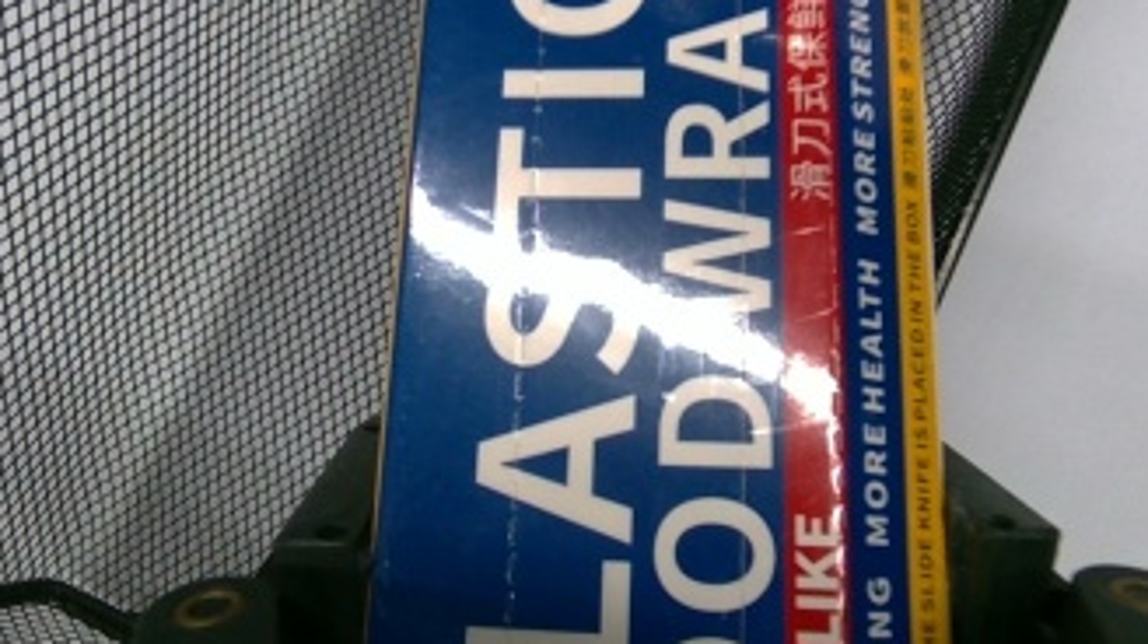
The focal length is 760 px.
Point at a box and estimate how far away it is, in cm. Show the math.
Position in the image: (656, 638)
Opposite edges: (390, 402), (932, 402)
Apparent span = 932 - 390 = 542 px
Physical span: about 5.0 cm
Depth = focal length * physical span / apparent span = 760 * 5.0 / 542 = 7.0 cm
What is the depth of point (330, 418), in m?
0.215
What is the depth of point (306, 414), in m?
0.216
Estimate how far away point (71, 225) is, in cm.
22.7
